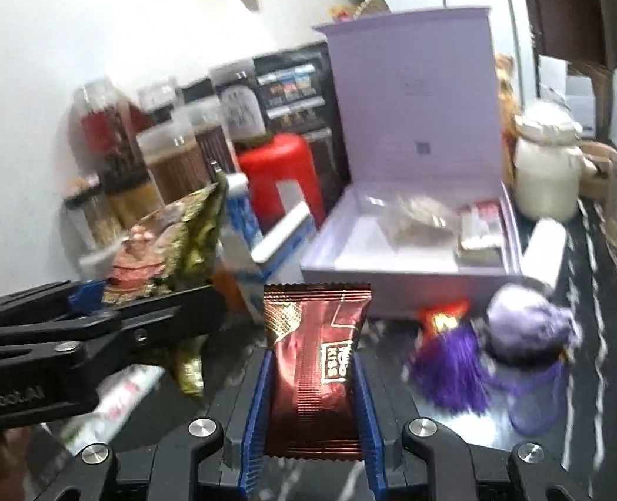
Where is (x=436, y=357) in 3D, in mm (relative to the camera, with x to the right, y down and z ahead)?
(105, 88, 276)

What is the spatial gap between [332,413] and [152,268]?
0.09 m

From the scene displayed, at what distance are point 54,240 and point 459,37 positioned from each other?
1.923 ft

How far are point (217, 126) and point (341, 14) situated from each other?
27.17 inches

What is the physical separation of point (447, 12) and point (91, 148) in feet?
1.60

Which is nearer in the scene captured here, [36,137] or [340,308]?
[340,308]

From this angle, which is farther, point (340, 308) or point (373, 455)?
point (340, 308)

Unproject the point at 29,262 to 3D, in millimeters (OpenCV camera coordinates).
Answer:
(-357, 12, 362)

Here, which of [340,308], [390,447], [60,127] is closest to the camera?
[390,447]

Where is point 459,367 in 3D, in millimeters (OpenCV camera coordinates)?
(120, 93, 261)

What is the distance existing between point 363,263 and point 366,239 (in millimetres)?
54

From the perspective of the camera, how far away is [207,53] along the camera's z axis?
546 mm

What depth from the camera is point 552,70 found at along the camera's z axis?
0.69 m

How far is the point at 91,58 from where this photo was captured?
39.5cm

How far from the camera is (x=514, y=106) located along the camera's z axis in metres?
0.41

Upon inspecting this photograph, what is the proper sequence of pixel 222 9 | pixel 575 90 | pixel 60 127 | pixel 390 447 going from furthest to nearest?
pixel 575 90 → pixel 222 9 → pixel 60 127 → pixel 390 447

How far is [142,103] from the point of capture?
415 mm

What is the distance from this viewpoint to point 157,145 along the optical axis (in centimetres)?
32.1

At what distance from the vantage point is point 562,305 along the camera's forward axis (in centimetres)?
30.5

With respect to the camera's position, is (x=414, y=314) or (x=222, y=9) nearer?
(x=414, y=314)

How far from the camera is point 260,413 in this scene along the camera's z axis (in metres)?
0.09

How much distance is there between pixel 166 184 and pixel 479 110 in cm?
39.2

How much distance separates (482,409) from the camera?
0.795 ft
